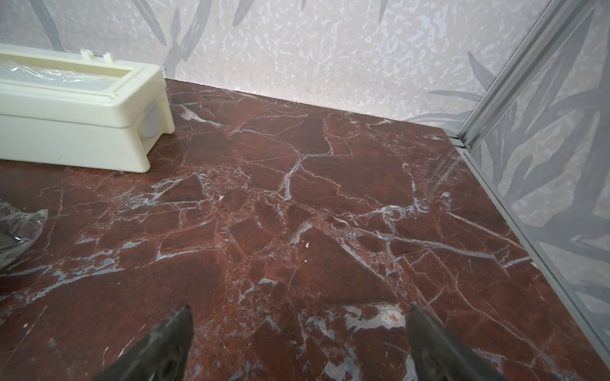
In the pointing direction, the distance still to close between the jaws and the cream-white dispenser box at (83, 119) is 129 millimetres.
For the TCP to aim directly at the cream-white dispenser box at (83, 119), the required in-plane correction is 189 millimetres left and 58 millimetres up.
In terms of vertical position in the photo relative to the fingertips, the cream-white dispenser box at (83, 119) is further up.
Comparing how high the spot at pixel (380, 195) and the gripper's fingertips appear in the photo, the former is higher.
